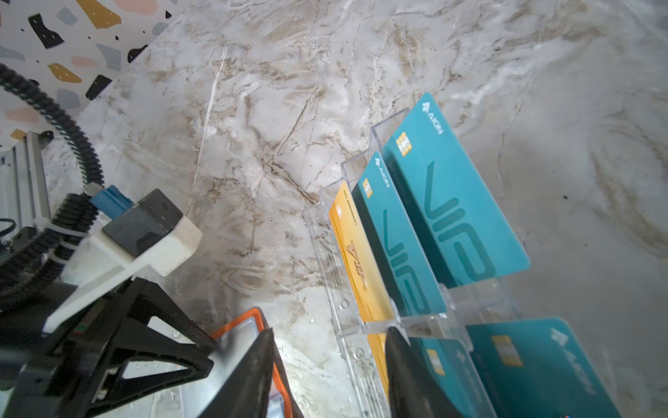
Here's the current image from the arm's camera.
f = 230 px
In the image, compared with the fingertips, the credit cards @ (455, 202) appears higher.
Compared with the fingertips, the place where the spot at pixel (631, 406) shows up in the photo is lower.
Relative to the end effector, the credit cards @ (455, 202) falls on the right.
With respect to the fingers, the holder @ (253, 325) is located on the left.
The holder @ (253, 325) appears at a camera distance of 0.22 m.
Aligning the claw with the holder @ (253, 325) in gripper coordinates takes 0.07 m left and 0.11 m down.
